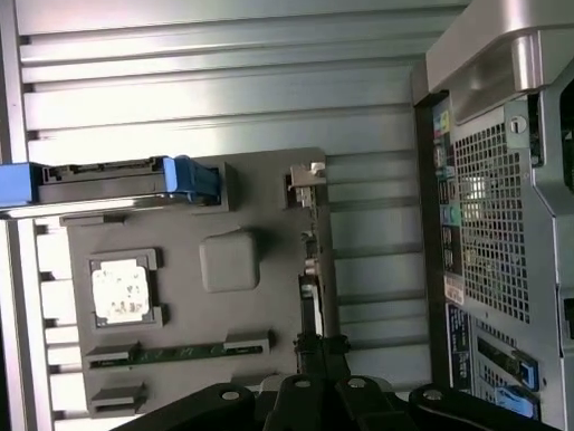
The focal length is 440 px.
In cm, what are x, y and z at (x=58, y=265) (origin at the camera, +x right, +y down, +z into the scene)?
(-19.5, 4.2, 37.7)

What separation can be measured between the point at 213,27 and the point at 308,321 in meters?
0.25

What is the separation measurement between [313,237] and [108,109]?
211 mm

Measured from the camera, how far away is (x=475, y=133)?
0.914ft

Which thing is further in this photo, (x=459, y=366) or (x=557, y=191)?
(x=459, y=366)

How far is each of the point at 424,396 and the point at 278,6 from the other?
0.35m

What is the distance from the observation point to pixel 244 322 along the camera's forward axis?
1.208ft

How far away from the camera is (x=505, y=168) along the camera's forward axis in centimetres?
24.4

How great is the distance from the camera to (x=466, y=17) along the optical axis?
245 millimetres

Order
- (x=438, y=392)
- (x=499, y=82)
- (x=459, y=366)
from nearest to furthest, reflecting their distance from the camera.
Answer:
(x=438, y=392) < (x=499, y=82) < (x=459, y=366)

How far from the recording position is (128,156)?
37.4 cm

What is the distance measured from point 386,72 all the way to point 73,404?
39.1 centimetres

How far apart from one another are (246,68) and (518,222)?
246 millimetres

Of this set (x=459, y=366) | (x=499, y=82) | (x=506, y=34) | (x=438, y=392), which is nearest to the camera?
(x=438, y=392)

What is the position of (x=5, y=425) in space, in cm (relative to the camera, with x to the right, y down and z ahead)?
(-79.8, 59.6, 124.3)

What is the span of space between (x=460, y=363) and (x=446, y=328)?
1.22 inches

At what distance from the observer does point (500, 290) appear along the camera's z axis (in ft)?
0.85

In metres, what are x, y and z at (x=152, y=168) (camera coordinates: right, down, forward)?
(-0.066, -0.023, 0.217)

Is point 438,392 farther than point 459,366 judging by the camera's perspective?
No

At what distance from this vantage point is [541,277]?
0.710 ft

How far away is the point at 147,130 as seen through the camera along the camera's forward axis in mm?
373

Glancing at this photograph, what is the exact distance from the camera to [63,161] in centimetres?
37.6

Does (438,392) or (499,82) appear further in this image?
(499,82)
